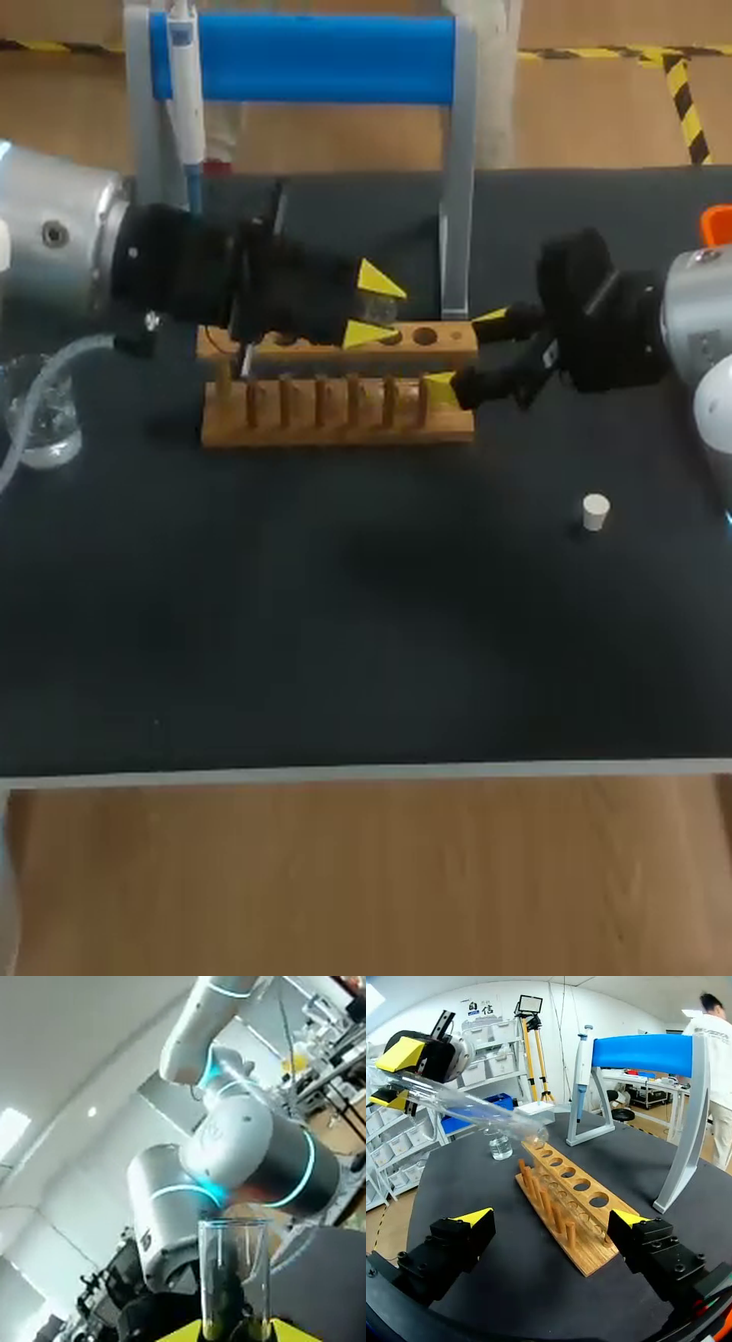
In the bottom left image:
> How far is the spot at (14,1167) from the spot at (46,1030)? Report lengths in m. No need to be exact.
1.9 m.
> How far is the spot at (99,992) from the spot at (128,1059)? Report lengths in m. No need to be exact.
1.6 m.
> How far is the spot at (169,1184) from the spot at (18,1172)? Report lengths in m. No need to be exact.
3.9 m.
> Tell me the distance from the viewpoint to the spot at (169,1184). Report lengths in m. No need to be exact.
0.3 m.
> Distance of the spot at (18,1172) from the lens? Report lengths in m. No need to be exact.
3.6 m.
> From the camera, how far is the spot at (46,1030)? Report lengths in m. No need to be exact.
2.4 m.
